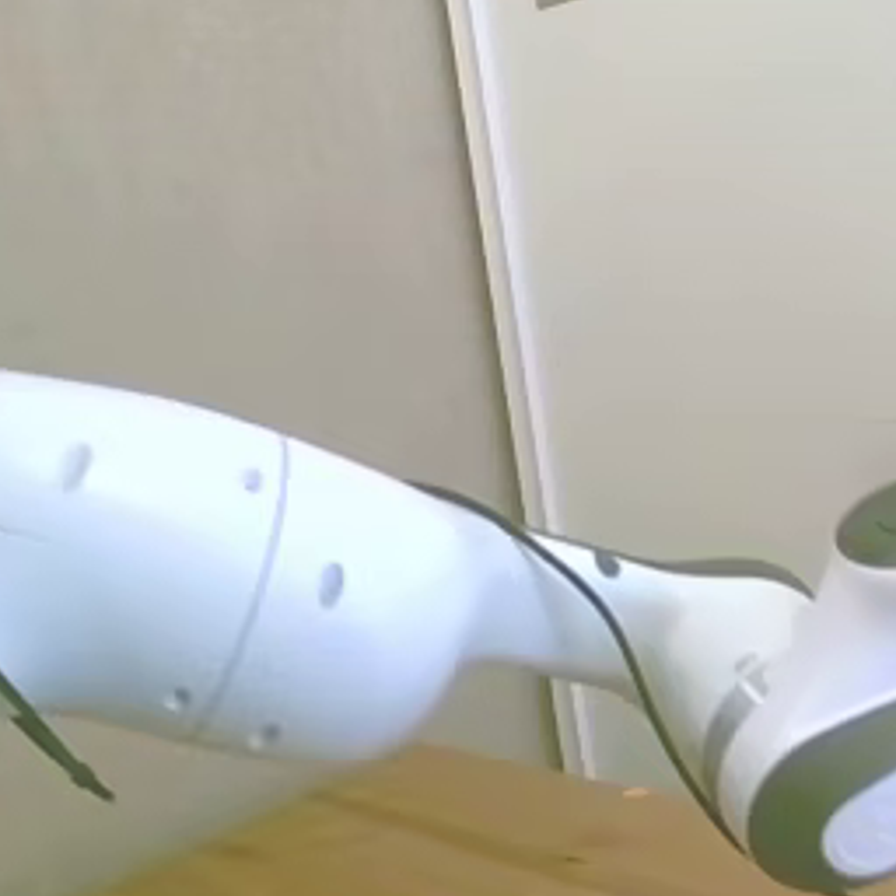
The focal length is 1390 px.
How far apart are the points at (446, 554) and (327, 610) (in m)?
0.053
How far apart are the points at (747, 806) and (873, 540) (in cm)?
11.4
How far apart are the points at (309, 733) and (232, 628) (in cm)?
4.4
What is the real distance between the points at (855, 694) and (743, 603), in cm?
9.2
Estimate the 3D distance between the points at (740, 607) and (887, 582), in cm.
9.6
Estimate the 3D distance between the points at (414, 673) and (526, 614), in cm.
13.3
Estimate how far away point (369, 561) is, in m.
0.439
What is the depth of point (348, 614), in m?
0.434
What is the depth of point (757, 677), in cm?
56.4
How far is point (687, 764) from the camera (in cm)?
59.8
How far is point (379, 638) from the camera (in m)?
0.442
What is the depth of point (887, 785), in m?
0.536
